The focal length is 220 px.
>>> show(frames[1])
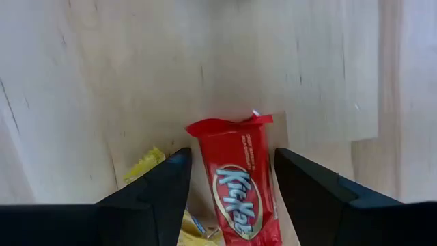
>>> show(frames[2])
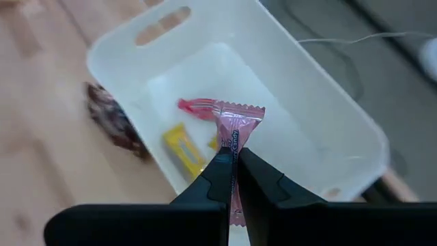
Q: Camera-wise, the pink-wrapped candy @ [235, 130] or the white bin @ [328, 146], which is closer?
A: Between the pink-wrapped candy @ [235, 130] and the white bin @ [328, 146], the lens is nearest to the pink-wrapped candy.
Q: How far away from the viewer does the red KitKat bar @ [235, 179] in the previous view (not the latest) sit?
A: Along the camera's viewing axis, the red KitKat bar @ [235, 179] in the previous view (not the latest) is 9.3 centimeters out.
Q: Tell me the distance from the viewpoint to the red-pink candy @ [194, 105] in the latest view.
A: The camera depth at the red-pink candy @ [194, 105] in the latest view is 22.4 centimeters.
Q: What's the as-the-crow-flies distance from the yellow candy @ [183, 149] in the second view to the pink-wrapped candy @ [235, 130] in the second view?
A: The vector from the yellow candy @ [183, 149] in the second view to the pink-wrapped candy @ [235, 130] in the second view has a length of 11.6 centimeters.
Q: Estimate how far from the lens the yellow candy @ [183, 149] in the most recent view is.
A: The camera sees the yellow candy @ [183, 149] in the most recent view at a depth of 21.2 centimeters.
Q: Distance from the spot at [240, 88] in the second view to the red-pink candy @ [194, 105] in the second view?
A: Taking depth into account, the red-pink candy @ [194, 105] in the second view and the spot at [240, 88] in the second view are 5.3 centimeters apart.
